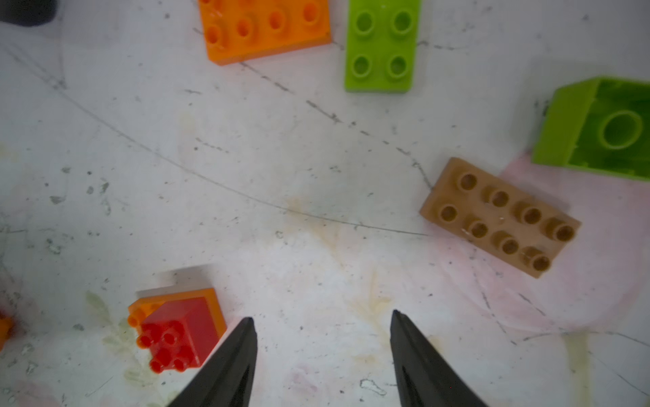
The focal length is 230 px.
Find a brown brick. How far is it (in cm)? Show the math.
Position in the image: (499, 216)
Edge pixels: (436, 183), (560, 251)
Size in pixels = sqrt((560 - 436)^2 + (251 - 183)^2) = 141 px
Actual size: about 6.7 cm
Distance from the camera = focal length * actual size / size in pixels = 230 * 6.7 / 141 = 10.9 cm
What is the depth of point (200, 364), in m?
0.134
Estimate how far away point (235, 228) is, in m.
0.145
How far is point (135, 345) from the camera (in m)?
0.179
